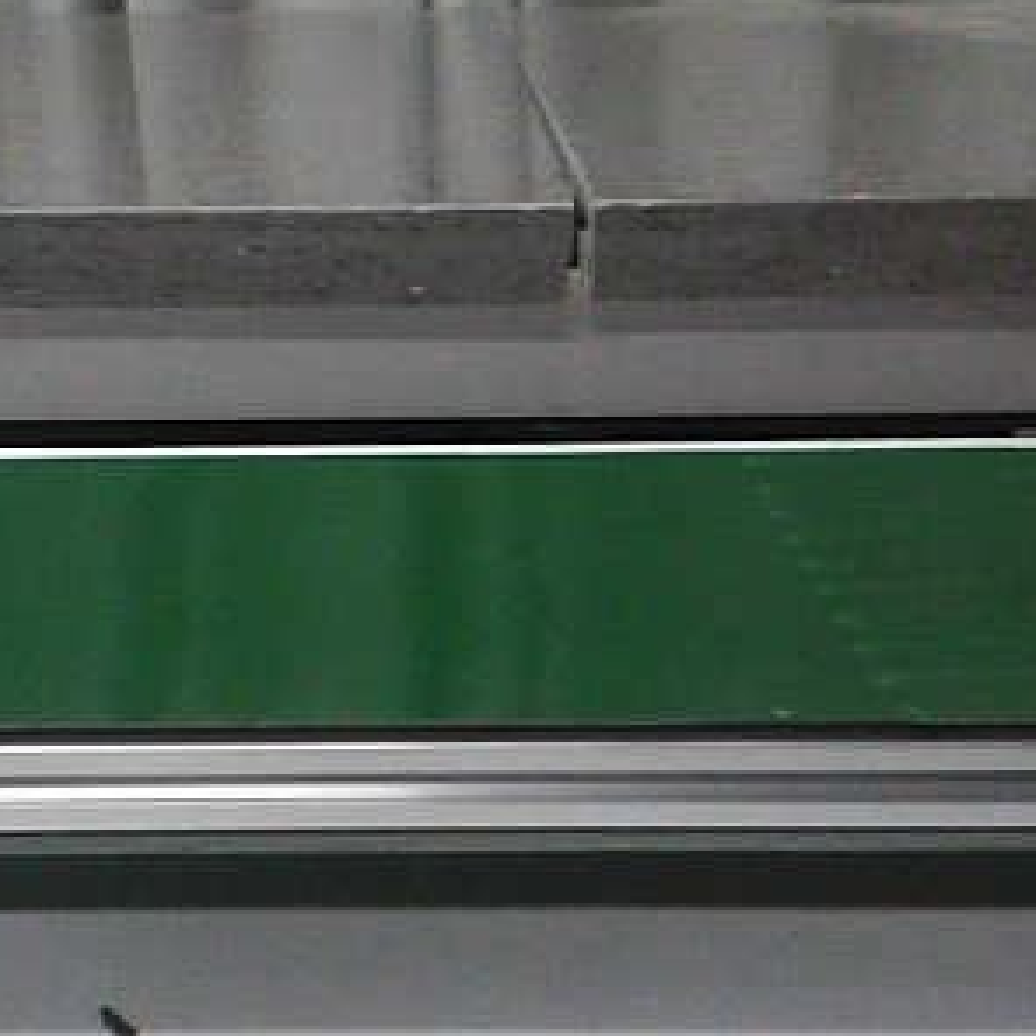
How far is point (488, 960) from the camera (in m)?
0.38
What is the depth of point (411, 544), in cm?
42.1
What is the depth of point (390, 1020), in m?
0.36
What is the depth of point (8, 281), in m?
0.66
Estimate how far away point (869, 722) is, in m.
0.34
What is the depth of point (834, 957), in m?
0.38
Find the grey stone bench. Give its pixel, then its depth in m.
(803, 211), 0.634 m
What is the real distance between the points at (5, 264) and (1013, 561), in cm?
39.4
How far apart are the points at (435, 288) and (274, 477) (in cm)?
22.4
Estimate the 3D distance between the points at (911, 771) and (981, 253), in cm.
36.0
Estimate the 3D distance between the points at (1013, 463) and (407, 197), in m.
0.26
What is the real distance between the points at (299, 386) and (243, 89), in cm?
69.2
